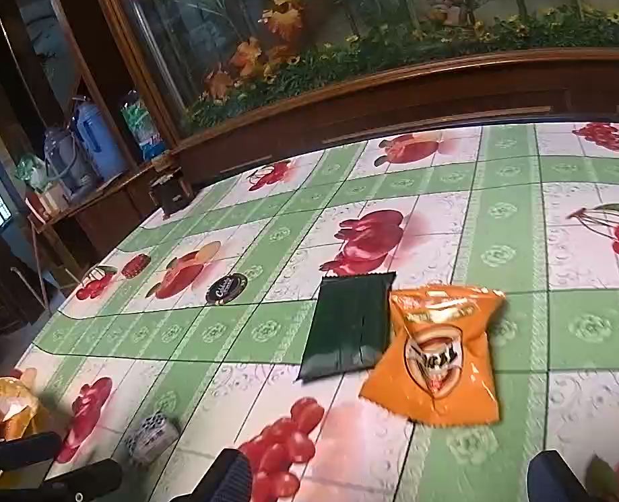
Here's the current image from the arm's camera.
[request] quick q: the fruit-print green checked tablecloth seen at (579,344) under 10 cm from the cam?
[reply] No.
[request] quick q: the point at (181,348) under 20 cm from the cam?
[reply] No.
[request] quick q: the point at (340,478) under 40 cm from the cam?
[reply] Yes.
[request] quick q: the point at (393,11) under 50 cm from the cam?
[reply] No.
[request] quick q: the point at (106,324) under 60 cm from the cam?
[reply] Yes.
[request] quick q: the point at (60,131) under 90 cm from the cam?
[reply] No.
